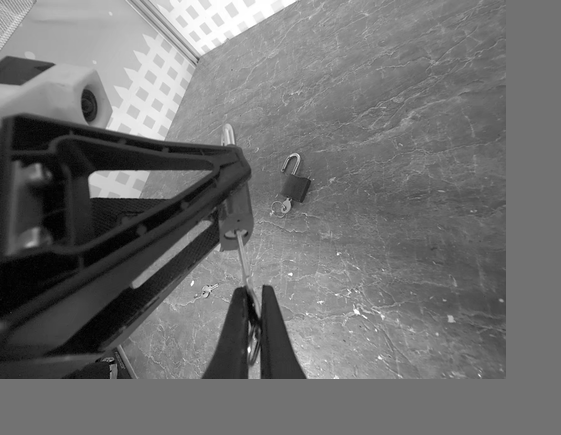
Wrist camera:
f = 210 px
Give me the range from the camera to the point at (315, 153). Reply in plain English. It's about 27.8 centimetres away.
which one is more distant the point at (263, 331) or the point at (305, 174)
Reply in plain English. the point at (305, 174)
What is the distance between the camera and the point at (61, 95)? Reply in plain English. I'd estimate 10.9 centimetres.
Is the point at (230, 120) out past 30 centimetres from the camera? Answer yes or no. yes
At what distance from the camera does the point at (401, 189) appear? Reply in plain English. Looks like 20.2 centimetres.
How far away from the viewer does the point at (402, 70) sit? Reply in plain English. Roughly 24.1 centimetres from the viewpoint.
